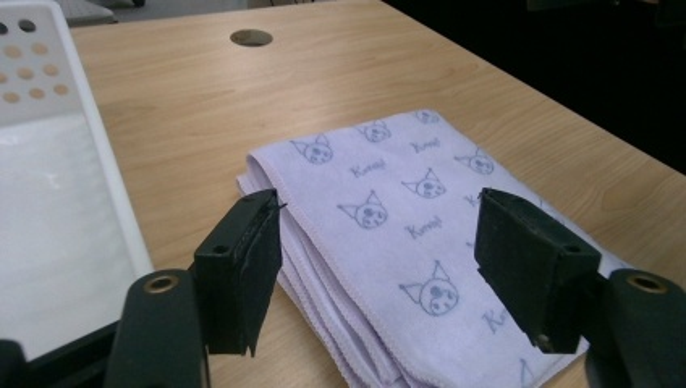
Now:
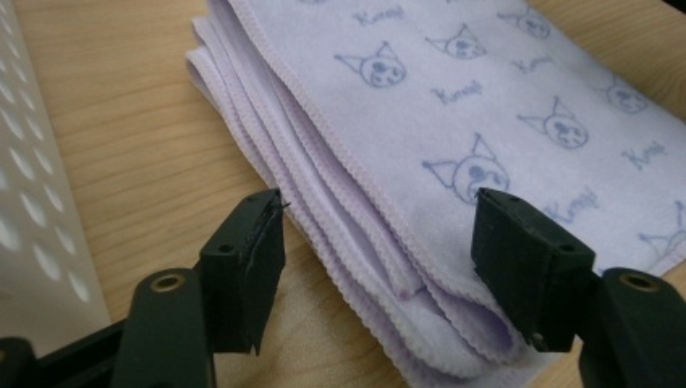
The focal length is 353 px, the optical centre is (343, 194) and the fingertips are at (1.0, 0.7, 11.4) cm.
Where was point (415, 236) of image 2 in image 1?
[394, 340]
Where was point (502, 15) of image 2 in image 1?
[457, 157]
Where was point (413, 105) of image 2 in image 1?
[392, 241]
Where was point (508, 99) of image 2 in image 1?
[460, 229]
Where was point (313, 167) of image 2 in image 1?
[325, 291]
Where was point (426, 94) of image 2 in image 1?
[401, 231]
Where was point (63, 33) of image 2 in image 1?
[146, 187]
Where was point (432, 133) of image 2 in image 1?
[405, 262]
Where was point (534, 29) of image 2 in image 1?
[482, 167]
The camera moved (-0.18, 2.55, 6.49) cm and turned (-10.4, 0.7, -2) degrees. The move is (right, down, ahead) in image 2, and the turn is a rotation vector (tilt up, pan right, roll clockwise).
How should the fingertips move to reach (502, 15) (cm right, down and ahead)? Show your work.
Same point in image 1: (457, 157)
Lens distortion: small
Without the rotation = (457, 157) rotated by (10.4, -0.7, 2) degrees = (459, 95)
Parallax in y = 95 - 15 = 80 px
Pixels from centre = 95 - 194 = -99 px
Depth = (focal length × move down - pixels from centre × move ahead) / parallax = (353 × 2.55 - (-99) × 6.49) / 80 = (900.15 - (-642.51)) / 80 = 1542.66 / 80 = 19.3 cm
Right of the camera ≈ 8.8 cm
Down from the camera ≈ -10.0 cm
From the fingertips = (right, down, depth) - fingertips = (8.8, -10.0, 19.3) - (1.0, 0.7, 11.4) = (7.8, -10.7, 7.9) cm
If I closed now, would that point be between the fingertips? no
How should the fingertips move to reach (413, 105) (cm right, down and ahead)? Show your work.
Same point in image 1: (392, 241)
Lens distortion: small
Without the rotation = (392, 241) rotated by (10.4, -0.7, 2) degrees = (387, 178)
Parallax in y = 178 - 105 = 73 px
Pixels from centre = 178 - 194 = -16 px
Depth = (focal length × move down - pixels from centre × move ahead) / parallax = (353 × 2.55 - (-16) × 6.49) / 73 = (900.15 - (-103.84)) / 73 = 1003.99 / 73 = 13.8 cm
Right of the camera = (x - centre x) × depth / focal length = (413 - 343) × 13.8 / 353 = 2.7 cm
Down from the camera = (y - centre y) × depth / focal length = (105 - 194) × 13.8 / 353 = -3.5 cm
From the fingertips = (right, down, depth) - fingertips = (2.7, -3.5, 13.8) - (1.0, 0.7, 11.4) = (1.7, -4.2, 2.4) cm
If I closed now, would that point be between the fingertips? no
